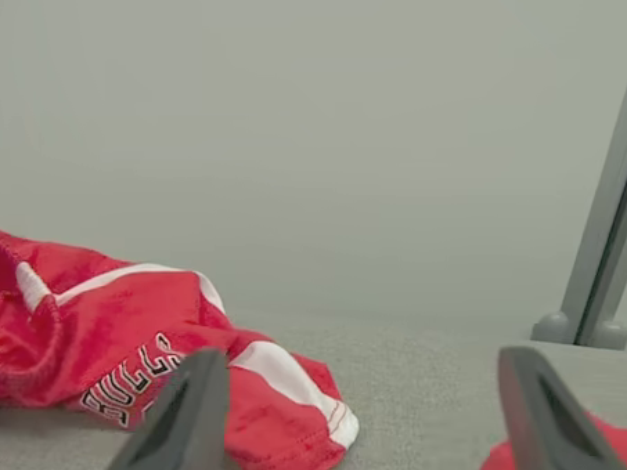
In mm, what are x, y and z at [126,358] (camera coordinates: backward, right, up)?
(-310, -84, -56)

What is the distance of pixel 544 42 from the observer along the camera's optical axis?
0.67m

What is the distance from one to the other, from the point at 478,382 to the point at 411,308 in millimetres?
395

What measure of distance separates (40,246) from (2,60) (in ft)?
1.37

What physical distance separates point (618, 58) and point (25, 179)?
632 millimetres

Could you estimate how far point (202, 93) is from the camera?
0.72 metres

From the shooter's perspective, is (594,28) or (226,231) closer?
(594,28)

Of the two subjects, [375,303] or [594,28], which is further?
[375,303]

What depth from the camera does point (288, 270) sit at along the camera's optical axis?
0.79 metres

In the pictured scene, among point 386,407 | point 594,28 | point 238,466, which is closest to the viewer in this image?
point 238,466

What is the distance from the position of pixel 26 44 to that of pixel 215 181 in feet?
0.73

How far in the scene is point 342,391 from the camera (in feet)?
1.21

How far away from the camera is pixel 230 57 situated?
70.5 centimetres

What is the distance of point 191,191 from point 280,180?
0.320 ft

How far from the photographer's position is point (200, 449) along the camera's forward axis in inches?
3.43

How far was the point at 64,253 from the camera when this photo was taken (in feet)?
1.27

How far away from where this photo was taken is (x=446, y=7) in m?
0.67

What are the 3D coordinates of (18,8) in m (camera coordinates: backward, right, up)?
(-0.708, -0.283, 0.217)

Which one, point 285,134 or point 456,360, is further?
point 285,134

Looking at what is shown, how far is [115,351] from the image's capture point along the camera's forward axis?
1.040ft

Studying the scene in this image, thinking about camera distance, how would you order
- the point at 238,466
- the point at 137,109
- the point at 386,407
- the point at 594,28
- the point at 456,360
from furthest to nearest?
the point at 137,109, the point at 594,28, the point at 456,360, the point at 386,407, the point at 238,466

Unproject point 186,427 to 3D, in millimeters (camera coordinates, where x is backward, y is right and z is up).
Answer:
(-87, -16, -25)

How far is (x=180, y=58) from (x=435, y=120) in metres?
0.26
